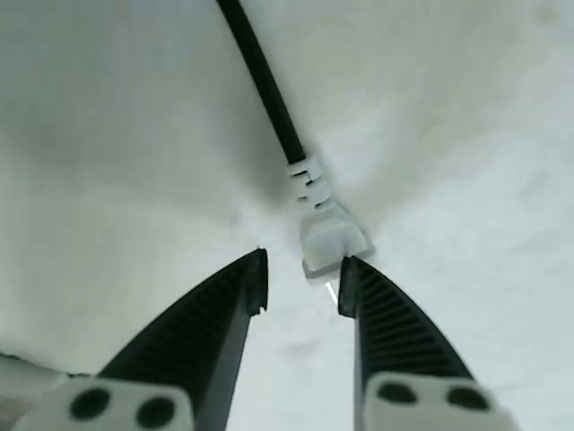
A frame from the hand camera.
closer to camera: the spot at x=350, y=212 or the spot at x=263, y=84? Answer: The spot at x=263, y=84.
How much distance lies between the plug at x=325, y=237 and the spot at x=263, y=84, point to point, in centimeters? Answer: 5.0 cm.
At what distance from the camera does the spot at x=290, y=250 appear, in centimeters? Answer: 13.9 cm.
How far would I have to move to get from the spot at x=477, y=229 to the spot at x=21, y=203 in a straight line, in centimeters? Answer: 15.0 cm.
Which one is deeper in the image, the spot at x=210, y=85 or the spot at x=21, y=203? Answer: The spot at x=21, y=203.
Where along the depth axis is the plug at x=325, y=237, counting from the camera, in centimeters? Answer: 12.9 cm.
Give me the depth of the spot at x=176, y=196. (Unit: centimeters) Answer: 13.1 cm.
Please report the distance between the lens and the spot at x=477, y=229. (Unit: centimeters) Answer: 13.0 cm.
